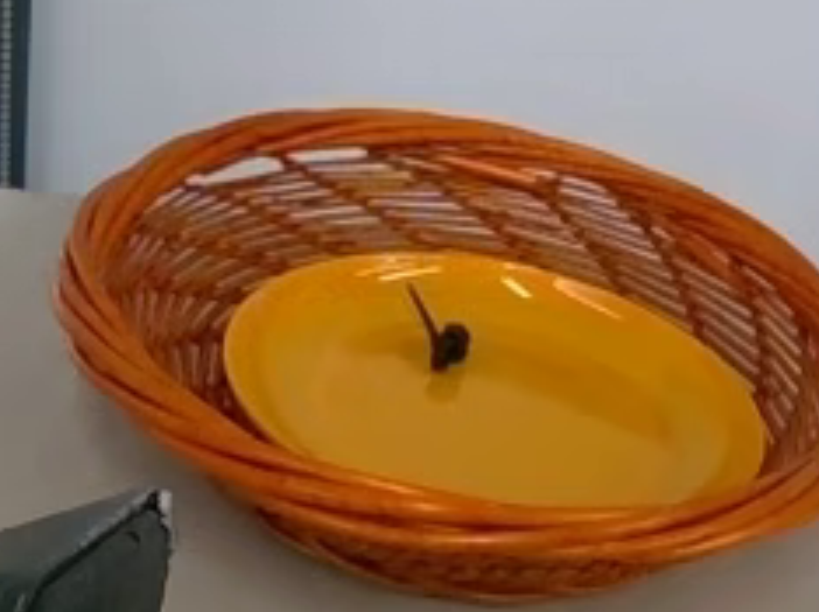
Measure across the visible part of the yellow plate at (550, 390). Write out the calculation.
Physical size ≈ 18.4 cm
Edges: (229, 336), (764, 427)
Size in the image = √((764 − 229)² + (427 − 336)²) = 543 px
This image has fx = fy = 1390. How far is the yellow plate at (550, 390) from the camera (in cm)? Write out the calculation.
Depth = focal length × physical size ÷ size in the image = 1390 × 18.4 ÷ 543 = 47.1 cm
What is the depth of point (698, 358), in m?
0.504
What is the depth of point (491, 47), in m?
0.732
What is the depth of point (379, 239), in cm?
51.2
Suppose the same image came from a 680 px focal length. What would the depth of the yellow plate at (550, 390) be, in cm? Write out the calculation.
Depth = focal length × physical size ÷ size in the image = 680 × 18.4 ÷ 543 = 23.0 cm
